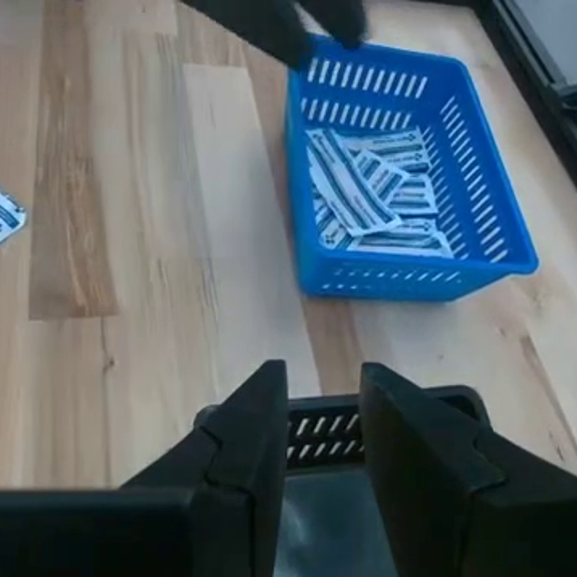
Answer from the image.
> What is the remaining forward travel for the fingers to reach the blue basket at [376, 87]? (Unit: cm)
about 25.1 cm
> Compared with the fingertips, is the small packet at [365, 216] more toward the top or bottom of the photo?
top
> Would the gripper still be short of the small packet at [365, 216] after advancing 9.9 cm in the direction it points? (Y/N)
Y
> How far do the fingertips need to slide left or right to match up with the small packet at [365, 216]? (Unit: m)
0.041 m right
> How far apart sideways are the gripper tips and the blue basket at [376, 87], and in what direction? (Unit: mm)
52 mm right
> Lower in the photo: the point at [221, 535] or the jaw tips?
the point at [221, 535]
